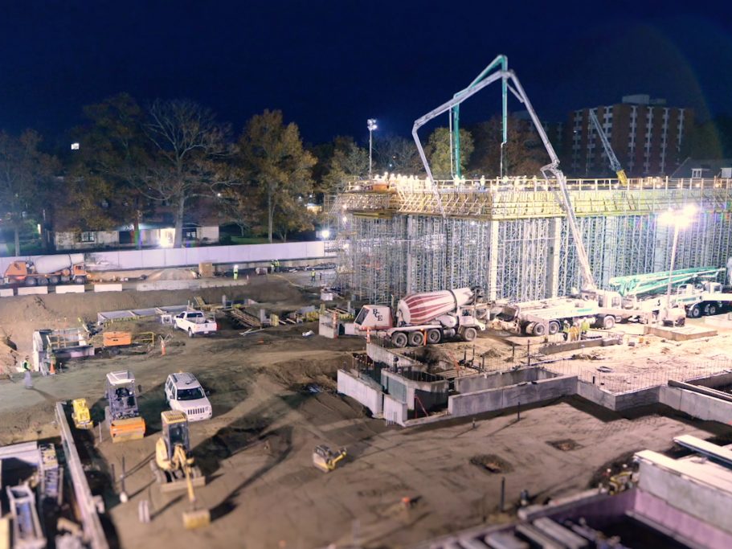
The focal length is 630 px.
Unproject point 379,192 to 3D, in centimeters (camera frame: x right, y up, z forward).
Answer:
(87, 521, 3991)

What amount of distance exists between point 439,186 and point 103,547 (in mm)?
32347

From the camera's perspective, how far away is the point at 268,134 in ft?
180

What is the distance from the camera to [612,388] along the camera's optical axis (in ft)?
72.7

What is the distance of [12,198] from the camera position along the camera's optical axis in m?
47.4

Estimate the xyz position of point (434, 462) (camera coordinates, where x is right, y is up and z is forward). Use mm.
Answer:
(1784, -4910, 16405)

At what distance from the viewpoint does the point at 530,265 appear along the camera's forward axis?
34.5 meters

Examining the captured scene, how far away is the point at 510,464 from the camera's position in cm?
1636

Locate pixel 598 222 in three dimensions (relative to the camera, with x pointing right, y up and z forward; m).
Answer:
(13.66, 3.07, 36.93)

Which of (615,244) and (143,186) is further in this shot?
(143,186)

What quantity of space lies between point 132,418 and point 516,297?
22018mm

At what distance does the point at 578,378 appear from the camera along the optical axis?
22.2 m

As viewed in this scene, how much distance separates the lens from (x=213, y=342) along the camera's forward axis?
3024 centimetres

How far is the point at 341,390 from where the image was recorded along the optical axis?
23329 millimetres

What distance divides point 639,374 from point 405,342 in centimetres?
969

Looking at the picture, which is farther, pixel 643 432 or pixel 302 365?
pixel 302 365

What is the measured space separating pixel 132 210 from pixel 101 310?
616 inches

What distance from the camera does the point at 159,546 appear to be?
1257 cm

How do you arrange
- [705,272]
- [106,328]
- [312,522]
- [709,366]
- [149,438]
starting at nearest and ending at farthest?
[312,522] → [149,438] → [709,366] → [106,328] → [705,272]

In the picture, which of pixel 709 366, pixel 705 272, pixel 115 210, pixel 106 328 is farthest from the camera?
pixel 115 210

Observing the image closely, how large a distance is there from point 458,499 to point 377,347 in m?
13.0

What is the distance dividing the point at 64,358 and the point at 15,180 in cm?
2682

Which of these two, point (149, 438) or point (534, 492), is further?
point (149, 438)
